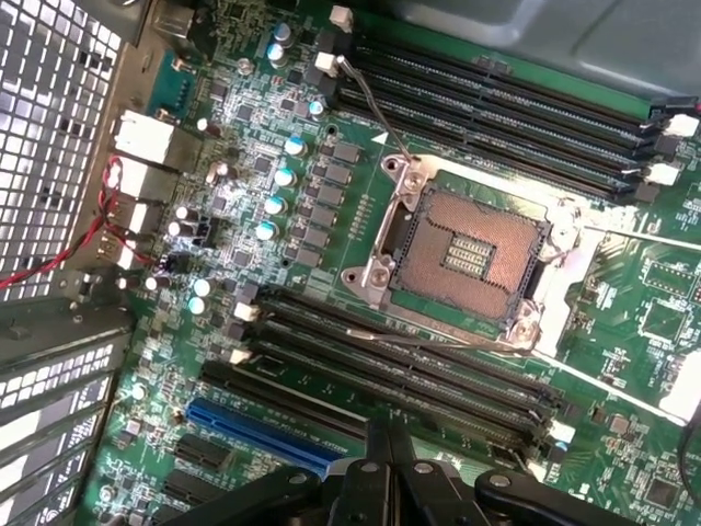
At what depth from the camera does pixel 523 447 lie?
196 millimetres

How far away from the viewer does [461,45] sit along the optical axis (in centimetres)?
19.5

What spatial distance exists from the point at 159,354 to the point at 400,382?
12.3 cm

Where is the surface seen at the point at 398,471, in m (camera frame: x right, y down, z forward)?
(0.012, 0.052, 0.110)

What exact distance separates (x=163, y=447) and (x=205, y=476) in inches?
1.03

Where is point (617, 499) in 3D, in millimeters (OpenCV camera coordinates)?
(125, 108, 200)

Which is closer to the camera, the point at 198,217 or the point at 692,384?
the point at 692,384

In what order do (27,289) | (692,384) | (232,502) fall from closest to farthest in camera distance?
(232,502) → (692,384) → (27,289)

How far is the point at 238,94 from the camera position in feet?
0.683

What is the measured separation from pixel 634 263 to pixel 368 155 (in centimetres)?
13.1

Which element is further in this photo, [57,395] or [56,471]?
[56,471]

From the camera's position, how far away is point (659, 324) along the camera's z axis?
19.3 centimetres

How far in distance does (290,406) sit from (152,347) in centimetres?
7.9

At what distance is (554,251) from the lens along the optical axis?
0.635 ft

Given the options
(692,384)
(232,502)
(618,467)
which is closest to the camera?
(232,502)

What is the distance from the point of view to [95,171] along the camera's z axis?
0.183m

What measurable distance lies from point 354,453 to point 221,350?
0.273 ft

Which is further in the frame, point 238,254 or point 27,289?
point 238,254

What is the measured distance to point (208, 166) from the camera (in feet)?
0.695

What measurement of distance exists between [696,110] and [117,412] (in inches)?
11.92

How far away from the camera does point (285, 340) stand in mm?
207

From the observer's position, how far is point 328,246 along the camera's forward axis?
0.679ft

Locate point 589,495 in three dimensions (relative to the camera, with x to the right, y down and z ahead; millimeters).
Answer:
(113, 107, 201)
